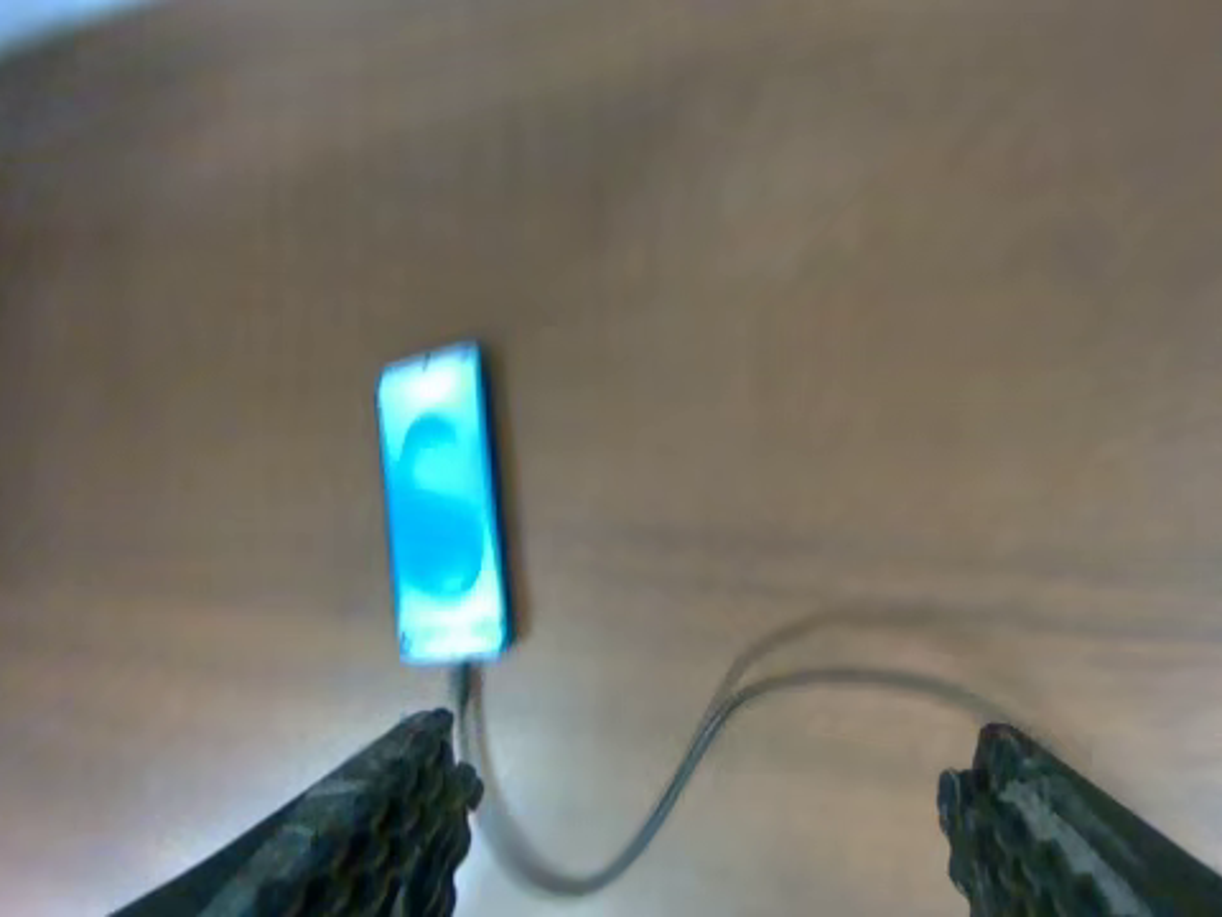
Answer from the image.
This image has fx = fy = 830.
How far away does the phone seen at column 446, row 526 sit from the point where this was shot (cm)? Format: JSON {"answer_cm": 43.5}
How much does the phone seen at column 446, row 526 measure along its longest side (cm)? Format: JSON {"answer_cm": 16.4}
